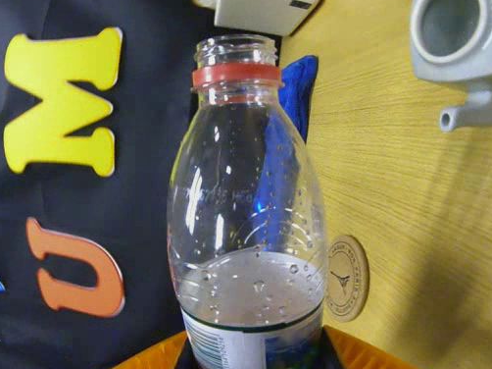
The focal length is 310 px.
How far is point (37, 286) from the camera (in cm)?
65.9
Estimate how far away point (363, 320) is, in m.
0.244
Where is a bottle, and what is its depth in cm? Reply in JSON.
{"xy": [245, 217], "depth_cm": 8.9}
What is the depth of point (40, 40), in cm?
46.0
